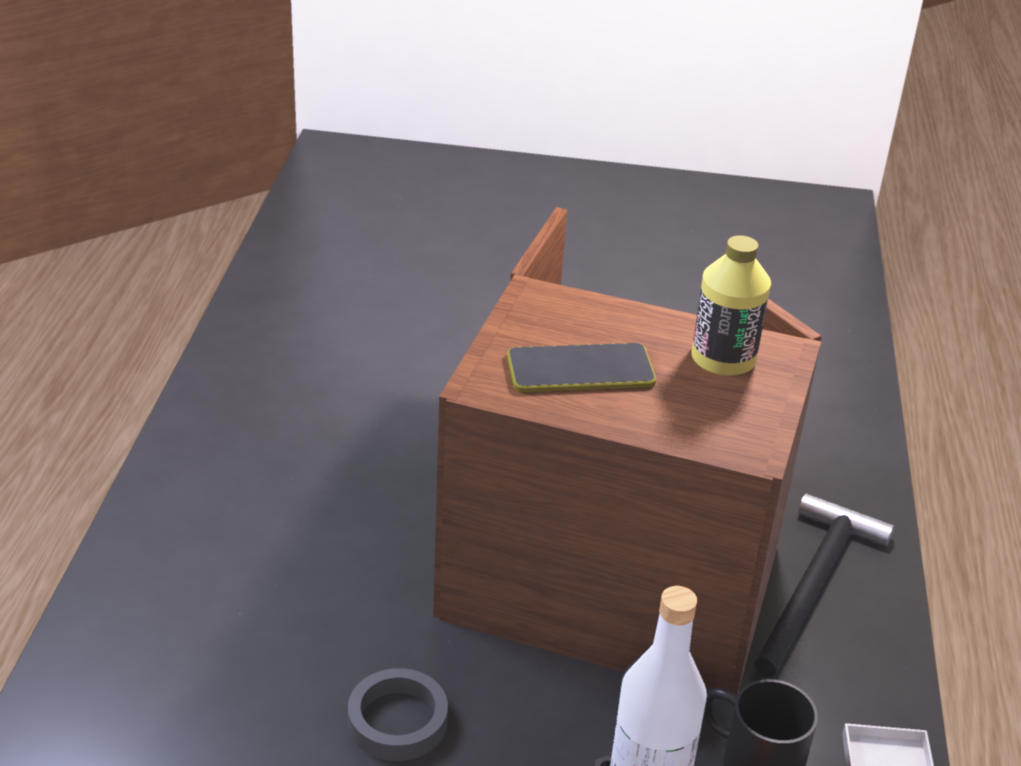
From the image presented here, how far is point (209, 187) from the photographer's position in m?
3.871

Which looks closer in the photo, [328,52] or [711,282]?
[711,282]

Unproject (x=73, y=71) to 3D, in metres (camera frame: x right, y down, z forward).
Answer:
(-1.021, -0.727, 3.480)

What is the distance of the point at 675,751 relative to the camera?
4.356 ft

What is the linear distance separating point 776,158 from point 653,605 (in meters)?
1.160

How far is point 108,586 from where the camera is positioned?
5.443 ft

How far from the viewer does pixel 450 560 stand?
1585mm

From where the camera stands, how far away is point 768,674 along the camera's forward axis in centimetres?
159.6

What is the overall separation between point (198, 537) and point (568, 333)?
1.674 feet

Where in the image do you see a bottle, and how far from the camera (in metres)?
(732,310), 1.472 metres

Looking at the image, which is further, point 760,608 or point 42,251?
point 42,251

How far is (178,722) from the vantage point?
151.1 centimetres

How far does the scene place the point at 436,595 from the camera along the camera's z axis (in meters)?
1.627

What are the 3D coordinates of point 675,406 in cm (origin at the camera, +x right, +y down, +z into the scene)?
(16.3, 2.3, 147.3)

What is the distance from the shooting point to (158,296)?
3554 mm

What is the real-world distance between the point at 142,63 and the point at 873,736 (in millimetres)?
2646

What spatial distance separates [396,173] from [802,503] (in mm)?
977

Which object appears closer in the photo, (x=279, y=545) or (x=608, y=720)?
(x=608, y=720)

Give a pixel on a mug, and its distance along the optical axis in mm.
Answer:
[770,720], 1512 mm
